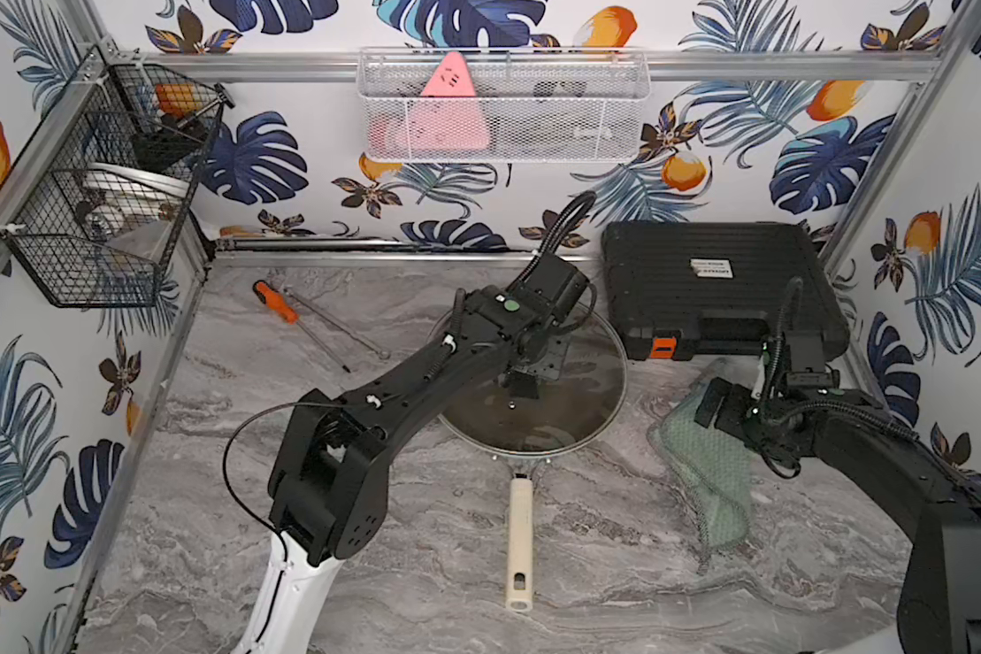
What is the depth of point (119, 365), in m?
1.023
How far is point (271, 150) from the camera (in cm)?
109.8
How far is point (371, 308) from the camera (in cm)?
116.1
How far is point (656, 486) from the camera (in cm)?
96.0
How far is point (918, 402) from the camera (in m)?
1.023
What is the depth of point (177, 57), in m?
0.948
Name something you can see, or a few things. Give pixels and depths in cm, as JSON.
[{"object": "green waffle cloth checkered trim", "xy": [716, 472], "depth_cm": 94.4}, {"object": "glass pot lid black knob", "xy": [577, 402], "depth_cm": 100.0}, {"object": "black plastic tool case", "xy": [691, 288], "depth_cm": 111.3}, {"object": "orange handled screwdriver", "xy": [263, 290], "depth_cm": 116.0}, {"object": "black wire basket", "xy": [93, 211], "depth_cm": 85.1}, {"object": "pink triangular item", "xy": [448, 108], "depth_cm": 93.4}]
